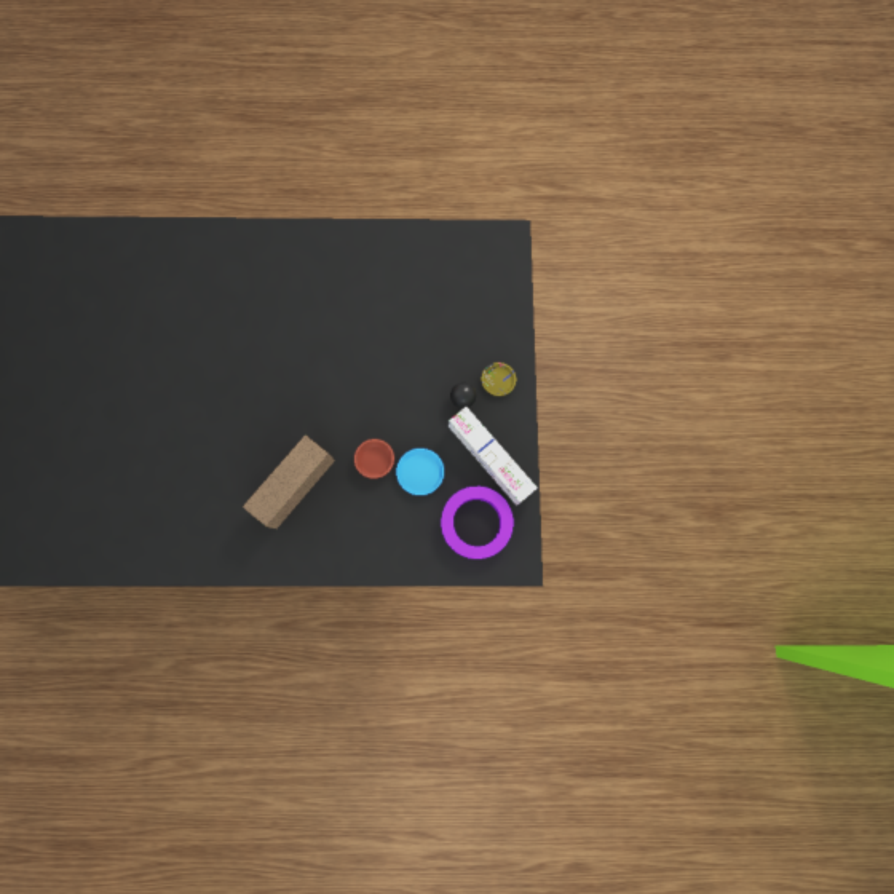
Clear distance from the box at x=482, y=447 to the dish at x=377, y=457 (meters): 0.10
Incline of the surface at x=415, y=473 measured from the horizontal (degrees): 0
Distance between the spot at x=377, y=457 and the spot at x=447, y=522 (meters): 0.16
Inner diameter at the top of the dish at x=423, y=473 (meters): 0.07
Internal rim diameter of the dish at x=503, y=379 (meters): 0.05
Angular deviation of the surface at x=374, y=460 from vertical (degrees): 90
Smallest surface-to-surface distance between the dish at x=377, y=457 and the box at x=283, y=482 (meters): 0.03
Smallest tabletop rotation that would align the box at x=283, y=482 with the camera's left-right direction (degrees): 52
